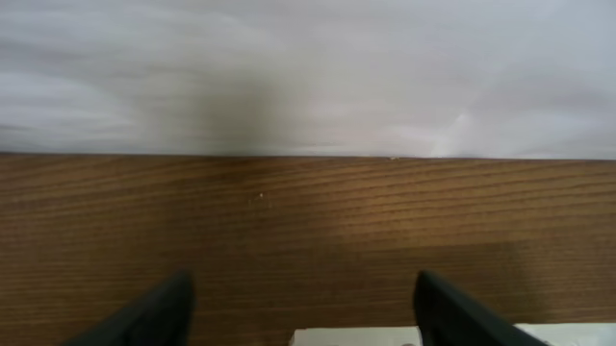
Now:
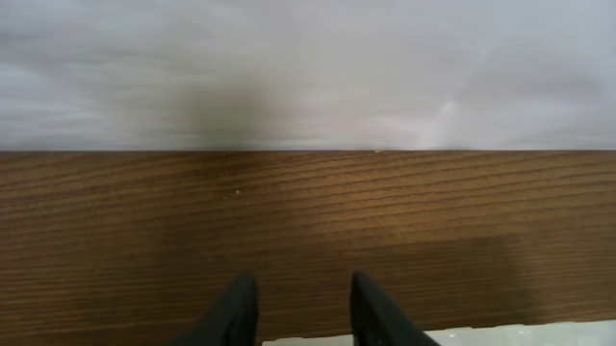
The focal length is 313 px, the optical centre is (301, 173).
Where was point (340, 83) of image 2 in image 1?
[360, 95]
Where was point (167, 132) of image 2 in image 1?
[197, 138]
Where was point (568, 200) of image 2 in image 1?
[579, 208]
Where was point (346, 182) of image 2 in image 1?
[363, 187]
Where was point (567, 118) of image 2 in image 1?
[579, 129]
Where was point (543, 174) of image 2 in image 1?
[554, 183]
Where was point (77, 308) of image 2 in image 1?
[117, 298]
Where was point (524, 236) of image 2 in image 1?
[534, 243]
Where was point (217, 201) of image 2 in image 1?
[242, 203]
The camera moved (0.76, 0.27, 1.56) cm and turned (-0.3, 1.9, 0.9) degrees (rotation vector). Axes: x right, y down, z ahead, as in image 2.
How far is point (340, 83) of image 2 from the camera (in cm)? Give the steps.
Same point in image 1: (360, 95)
Lens distortion: small
Without the rotation = (360, 95) rotated by (0.3, -1.9, -0.9) degrees = (348, 93)
Disparity in y = 93 - 83 = 10 px
Pixels from centre = 93 - 173 = -80 px
Depth = (focal length × move down - pixels from centre × move ahead) / disparity = (313 × 0.27 - (-80) × 1.56) / 10 = (84.51 - (-124.8)) / 10 = 209.31 / 10 = 20.9 cm
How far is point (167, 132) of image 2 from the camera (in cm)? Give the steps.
Same point in image 1: (197, 138)
Lens distortion: small
Without the rotation = (197, 138) rotated by (0.3, -1.9, -0.9) degrees = (185, 138)
Disparity in x = 185 - 167 = 18 px
Pixels from centre = 185 - 301 = -116 px
Depth = (focal length × move right - pixels from centre × move ahead) / disparity = (313 × 0.76 - (-116) × 1.56) / 18 = (237.88 - (-180.96)) / 18 = 418.84 / 18 = 23.3 cm
